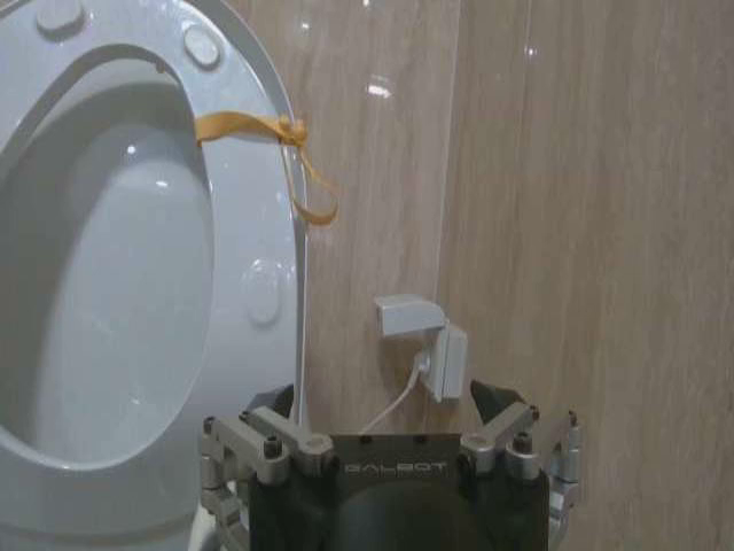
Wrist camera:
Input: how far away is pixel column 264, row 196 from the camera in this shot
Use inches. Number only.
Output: 14.3
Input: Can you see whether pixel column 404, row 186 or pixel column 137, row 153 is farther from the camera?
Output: pixel column 404, row 186
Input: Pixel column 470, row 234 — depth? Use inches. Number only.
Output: 28.5
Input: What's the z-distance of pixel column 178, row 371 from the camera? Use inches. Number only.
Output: 15.9
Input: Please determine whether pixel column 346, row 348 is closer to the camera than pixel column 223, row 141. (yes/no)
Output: No.
